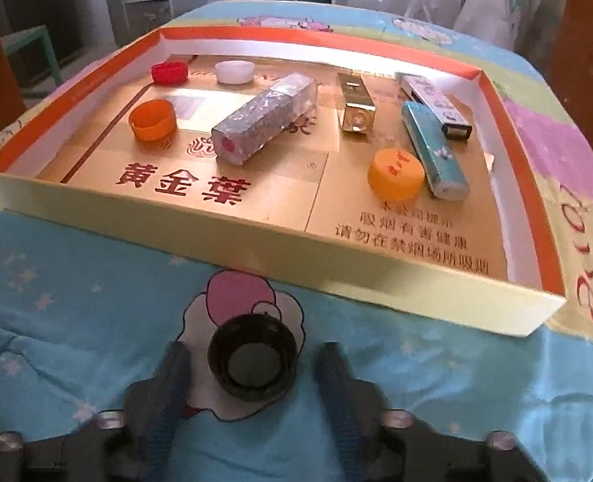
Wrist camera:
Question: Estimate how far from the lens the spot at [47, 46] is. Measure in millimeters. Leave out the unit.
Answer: 1067

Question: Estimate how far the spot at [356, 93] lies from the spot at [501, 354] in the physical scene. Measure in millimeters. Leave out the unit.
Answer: 164

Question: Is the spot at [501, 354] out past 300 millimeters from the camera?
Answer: No.

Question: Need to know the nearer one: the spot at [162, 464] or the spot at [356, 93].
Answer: spot at [162, 464]

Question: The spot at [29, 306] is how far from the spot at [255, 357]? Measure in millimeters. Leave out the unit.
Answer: 108

